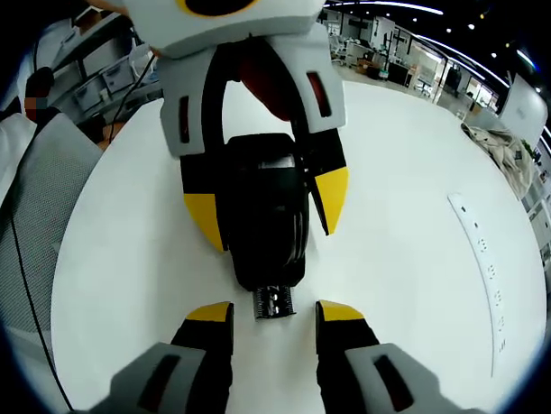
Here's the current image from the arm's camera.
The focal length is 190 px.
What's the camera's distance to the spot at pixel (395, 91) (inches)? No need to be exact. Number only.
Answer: 18
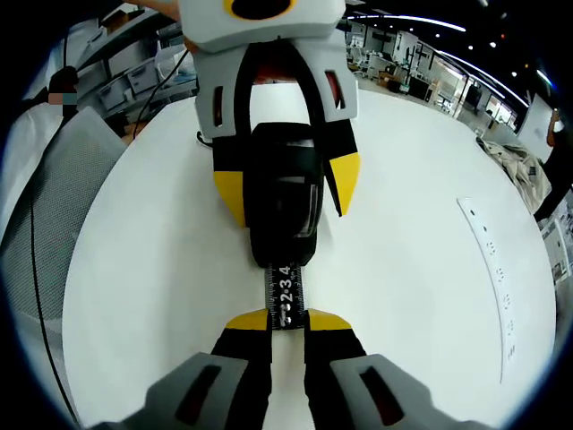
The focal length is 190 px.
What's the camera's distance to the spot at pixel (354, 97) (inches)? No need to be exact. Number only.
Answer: 4
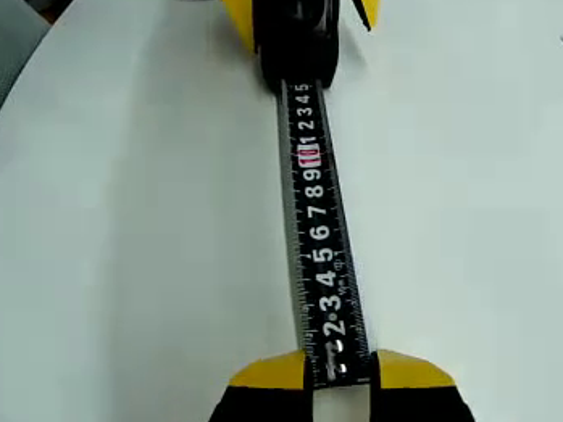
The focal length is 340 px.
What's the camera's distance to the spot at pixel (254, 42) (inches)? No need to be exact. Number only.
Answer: 7
